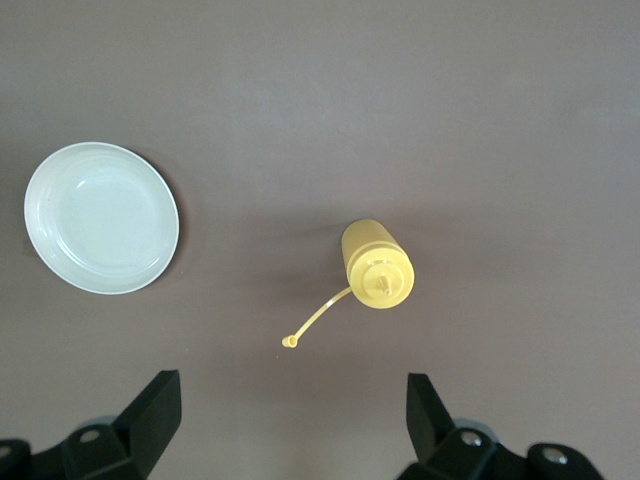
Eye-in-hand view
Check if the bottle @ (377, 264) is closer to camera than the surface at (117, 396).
Yep.

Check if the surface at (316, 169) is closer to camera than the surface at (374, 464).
Yep.

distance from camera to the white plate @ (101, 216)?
Roughly 51.6 cm.

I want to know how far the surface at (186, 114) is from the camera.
Roughly 49.3 cm.

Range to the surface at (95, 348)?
Roughly 56.2 cm.

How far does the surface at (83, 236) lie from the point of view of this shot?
Roughly 52.1 cm.

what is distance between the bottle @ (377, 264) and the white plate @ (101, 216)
Roughly 38.5 cm.

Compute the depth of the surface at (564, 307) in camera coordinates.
Roughly 54.7 cm.

